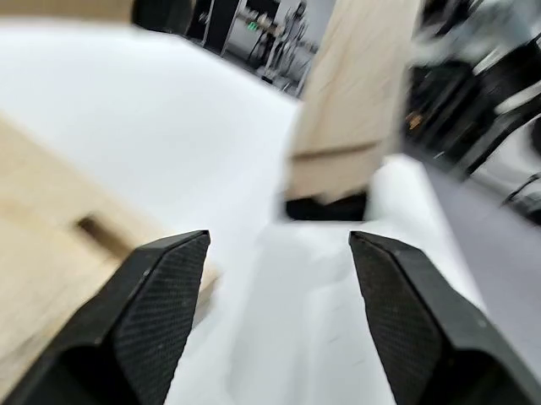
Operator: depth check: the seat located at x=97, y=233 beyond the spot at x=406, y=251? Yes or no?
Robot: yes
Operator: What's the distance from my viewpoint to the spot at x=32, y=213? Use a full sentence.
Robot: The spot at x=32, y=213 lies at roughly 12.2 centimetres from the camera.
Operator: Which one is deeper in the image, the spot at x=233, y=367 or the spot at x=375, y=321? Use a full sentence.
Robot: Ranking the spot at x=375, y=321 and the spot at x=233, y=367 by depth, the farther comes out as the spot at x=233, y=367.
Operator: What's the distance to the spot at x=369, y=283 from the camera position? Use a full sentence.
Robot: Measured from the camera, the spot at x=369, y=283 is 8.3 centimetres away.
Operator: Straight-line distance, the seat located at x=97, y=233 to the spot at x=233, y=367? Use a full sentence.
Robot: The seat located at x=97, y=233 and the spot at x=233, y=367 are 9.8 centimetres apart.
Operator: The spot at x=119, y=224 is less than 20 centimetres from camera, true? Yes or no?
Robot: yes
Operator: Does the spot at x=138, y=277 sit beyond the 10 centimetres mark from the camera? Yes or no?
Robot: no
